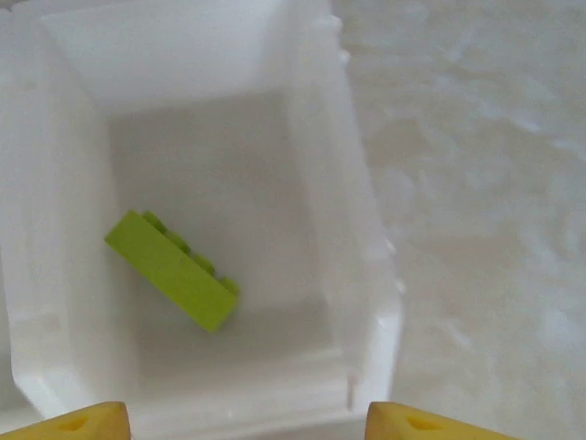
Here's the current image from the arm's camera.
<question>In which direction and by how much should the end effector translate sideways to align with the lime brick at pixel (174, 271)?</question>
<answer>Compared with the fingertips, the lime brick at pixel (174, 271) sits off to the side by 1.2 inches left.</answer>
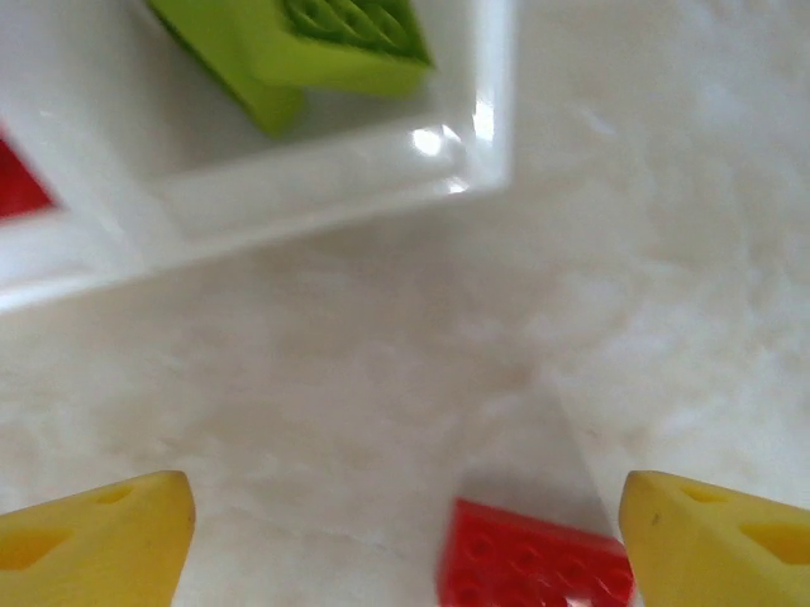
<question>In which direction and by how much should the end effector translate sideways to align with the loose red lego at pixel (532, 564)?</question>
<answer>Compared with the fingertips, the loose red lego at pixel (532, 564) sits off to the side by 1.6 inches right.</answer>
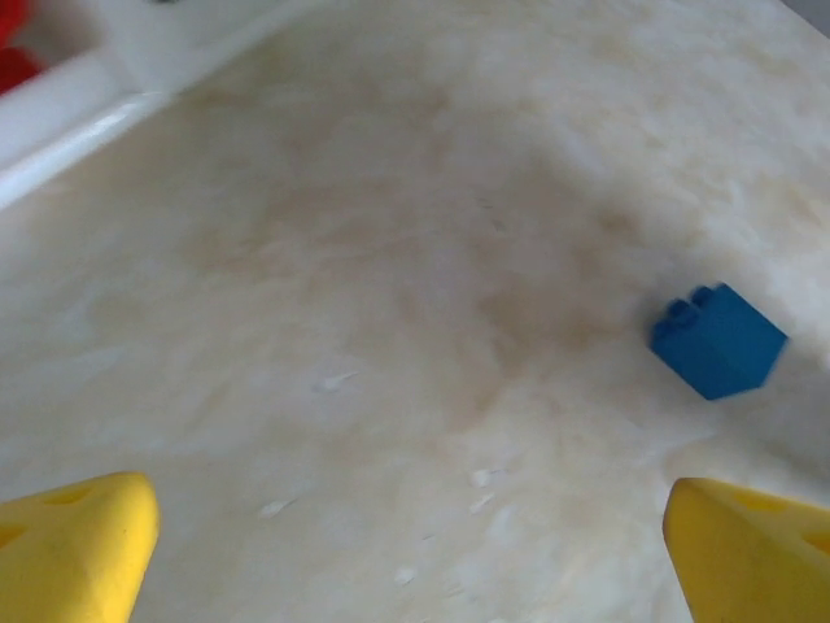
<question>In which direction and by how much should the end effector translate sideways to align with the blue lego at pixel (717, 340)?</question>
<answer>Compared with the fingertips, the blue lego at pixel (717, 340) sits off to the side by 5.4 inches right.</answer>
